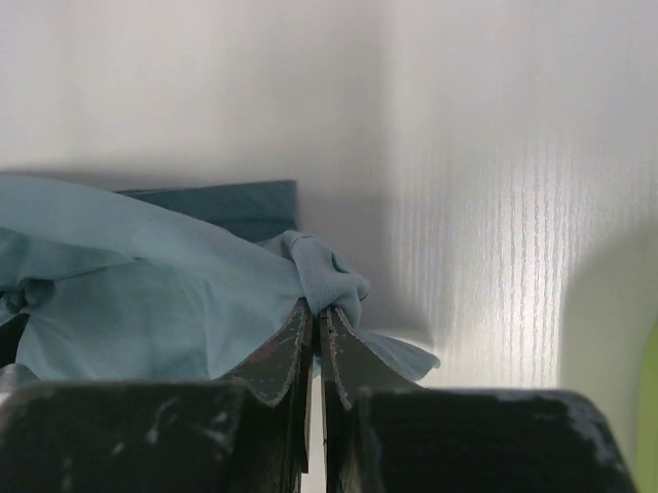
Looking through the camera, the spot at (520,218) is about 0.22 m away.
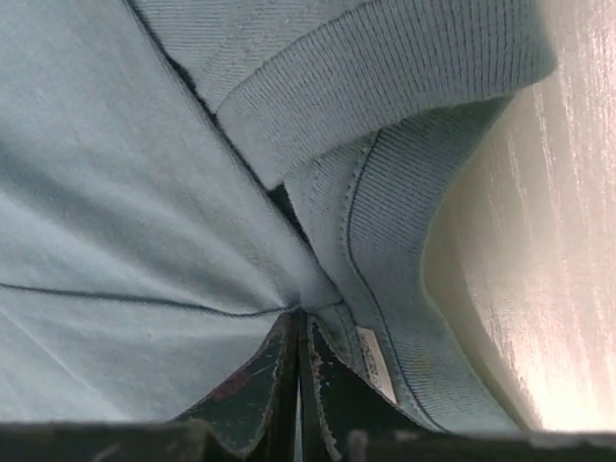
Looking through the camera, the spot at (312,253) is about 0.13 m away.
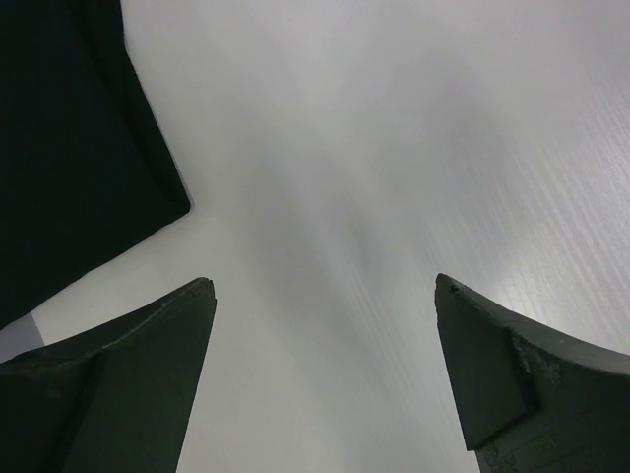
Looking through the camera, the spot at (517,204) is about 0.20 m away.
